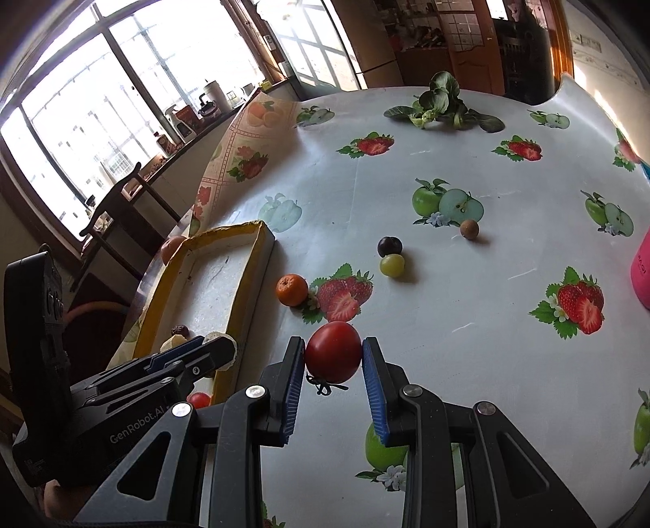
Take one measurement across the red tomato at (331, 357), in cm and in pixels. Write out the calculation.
Real size ≈ 3.1 cm
Opposite edges: (322, 380), (347, 323)
Size in the image = √((347 - 322)² + (380 - 323)²) = 62 px
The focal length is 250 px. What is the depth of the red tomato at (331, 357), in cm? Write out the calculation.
Depth = focal length · real size / size in the image = 250 · 3.1 / 62 = 12.5 cm
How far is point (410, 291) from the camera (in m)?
0.237
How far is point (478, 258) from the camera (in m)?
0.225
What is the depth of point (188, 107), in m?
1.008
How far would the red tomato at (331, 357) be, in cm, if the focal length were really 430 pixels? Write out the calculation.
Depth = focal length · real size / size in the image = 430 · 3.1 / 62 = 21.5 cm
